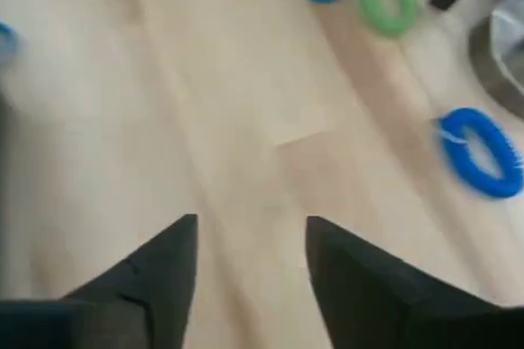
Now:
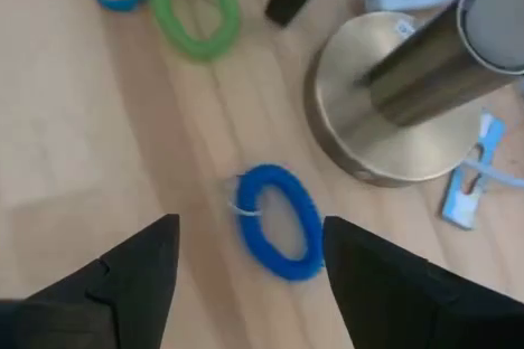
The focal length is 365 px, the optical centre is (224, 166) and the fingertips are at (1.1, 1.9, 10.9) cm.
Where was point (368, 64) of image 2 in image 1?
out of view
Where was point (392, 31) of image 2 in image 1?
out of view
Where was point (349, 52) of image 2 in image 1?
[511, 23]
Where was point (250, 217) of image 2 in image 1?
[459, 147]
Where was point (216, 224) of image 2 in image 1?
[428, 154]
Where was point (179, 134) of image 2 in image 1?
[386, 90]
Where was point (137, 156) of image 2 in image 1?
[359, 105]
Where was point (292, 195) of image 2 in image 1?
[487, 131]
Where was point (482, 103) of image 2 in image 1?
out of view
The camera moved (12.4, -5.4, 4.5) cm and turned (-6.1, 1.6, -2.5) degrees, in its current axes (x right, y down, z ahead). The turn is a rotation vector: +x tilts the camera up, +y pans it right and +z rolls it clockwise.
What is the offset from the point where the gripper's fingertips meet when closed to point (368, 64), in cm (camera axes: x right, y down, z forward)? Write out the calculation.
Same point in image 1: out of view, so can't triangulate
Depth ~ 19.1 cm
Right of the camera = (x - centre x) * depth / focal length = (368 - 224) * 19.1 / 365 = 7.5 cm
Down from the camera = (y - centre y) * depth / focal length = (64 - 166) * 19.1 / 365 = -5.3 cm
From the fingertips = (right, down, depth) - fingertips = (7.5, -5.3, 19.1) - (1.1, 1.9, 10.9) = (6.4, -7.2, 8.2) cm
Between the fingers? no
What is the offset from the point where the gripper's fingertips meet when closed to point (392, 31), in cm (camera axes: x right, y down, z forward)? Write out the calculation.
Same point in image 1: out of view, so can't triangulate
Depth ~ 19.7 cm
Right of the camera ~ 9.2 cm
Down from the camera ~ -7.4 cm
From the fingertips = (right, down, depth) - fingertips = (9.2, -7.4, 19.7) - (1.1, 1.9, 10.9) = (8.1, -9.3, 8.8) cm
Between the fingers? no
